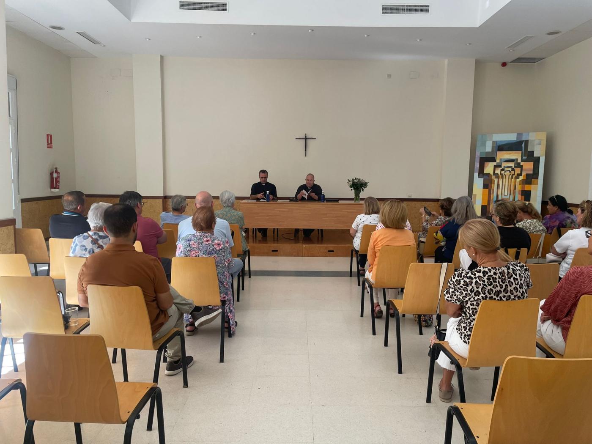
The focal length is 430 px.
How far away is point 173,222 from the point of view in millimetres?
5195

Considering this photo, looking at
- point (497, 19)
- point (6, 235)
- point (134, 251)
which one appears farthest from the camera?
point (497, 19)

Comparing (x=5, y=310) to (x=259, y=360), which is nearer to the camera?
(x=5, y=310)

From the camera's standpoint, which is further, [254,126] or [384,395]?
[254,126]

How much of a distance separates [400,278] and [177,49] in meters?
6.49

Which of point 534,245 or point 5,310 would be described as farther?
point 534,245

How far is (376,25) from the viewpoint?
6.63 meters

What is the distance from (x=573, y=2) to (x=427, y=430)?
5.80m

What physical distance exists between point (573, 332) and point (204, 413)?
6.57ft

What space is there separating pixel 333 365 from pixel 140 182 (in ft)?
22.2

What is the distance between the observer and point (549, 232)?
557 cm

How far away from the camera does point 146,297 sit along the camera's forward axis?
7.64ft

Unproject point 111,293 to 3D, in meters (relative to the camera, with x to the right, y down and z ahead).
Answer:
(-0.95, 0.36, 2.22)

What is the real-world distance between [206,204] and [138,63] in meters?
5.50

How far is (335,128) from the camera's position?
889cm

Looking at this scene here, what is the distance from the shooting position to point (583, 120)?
725 centimetres

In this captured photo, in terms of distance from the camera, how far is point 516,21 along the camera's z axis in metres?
6.30

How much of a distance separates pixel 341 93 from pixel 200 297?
6.63 metres

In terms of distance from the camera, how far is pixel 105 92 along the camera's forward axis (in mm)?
8828

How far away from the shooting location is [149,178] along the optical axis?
8680mm

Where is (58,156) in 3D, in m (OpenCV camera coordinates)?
(-4.57, -1.26, 8.36)

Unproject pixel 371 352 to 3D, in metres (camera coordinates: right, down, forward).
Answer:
(0.59, 1.02, 3.38)

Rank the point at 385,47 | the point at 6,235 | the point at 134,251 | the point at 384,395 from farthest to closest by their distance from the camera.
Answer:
1. the point at 385,47
2. the point at 6,235
3. the point at 384,395
4. the point at 134,251
